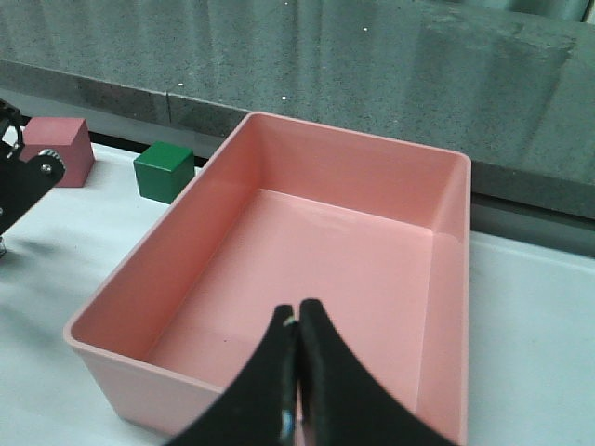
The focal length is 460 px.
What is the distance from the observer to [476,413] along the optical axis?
363 millimetres

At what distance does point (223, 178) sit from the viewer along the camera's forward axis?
456 mm

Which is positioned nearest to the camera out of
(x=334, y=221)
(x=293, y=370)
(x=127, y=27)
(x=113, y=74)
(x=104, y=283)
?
(x=293, y=370)

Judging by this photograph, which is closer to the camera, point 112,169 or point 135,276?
point 135,276

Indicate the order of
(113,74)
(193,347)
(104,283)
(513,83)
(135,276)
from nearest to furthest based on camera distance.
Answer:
(104,283) → (135,276) → (193,347) → (113,74) → (513,83)

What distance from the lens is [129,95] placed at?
551 millimetres

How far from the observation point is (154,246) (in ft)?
1.160

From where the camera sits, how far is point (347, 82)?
1.997 ft

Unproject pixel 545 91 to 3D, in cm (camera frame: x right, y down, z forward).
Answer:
(34.3, -16.5, 63.2)

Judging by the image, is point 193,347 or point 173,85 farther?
point 173,85

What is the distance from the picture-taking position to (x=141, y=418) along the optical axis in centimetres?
32.6

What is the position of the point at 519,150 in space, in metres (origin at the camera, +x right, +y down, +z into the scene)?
(0.244, -0.068, 0.501)

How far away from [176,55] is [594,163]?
0.525m

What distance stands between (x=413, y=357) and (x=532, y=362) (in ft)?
0.349

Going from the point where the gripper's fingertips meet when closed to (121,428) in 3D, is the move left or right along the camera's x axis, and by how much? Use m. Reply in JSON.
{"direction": "left", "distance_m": 0.129}

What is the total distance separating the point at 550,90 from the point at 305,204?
387mm

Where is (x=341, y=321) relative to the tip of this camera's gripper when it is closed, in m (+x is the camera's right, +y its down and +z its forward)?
(0.040, 0.068, 0.300)

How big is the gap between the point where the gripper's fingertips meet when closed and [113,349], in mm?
258

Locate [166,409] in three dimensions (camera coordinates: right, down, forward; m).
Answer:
(-0.083, 0.127, 0.298)

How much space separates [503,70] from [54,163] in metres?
0.619

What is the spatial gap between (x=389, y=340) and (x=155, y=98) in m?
0.376

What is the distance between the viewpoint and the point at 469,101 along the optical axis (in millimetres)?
590

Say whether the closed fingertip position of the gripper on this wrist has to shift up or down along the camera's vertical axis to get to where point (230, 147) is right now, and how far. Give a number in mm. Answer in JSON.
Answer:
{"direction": "up", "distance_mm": 97}

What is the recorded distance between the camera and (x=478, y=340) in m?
0.418

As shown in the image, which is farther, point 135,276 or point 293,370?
point 135,276

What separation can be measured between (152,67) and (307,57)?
0.709 feet

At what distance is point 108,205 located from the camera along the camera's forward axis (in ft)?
1.723
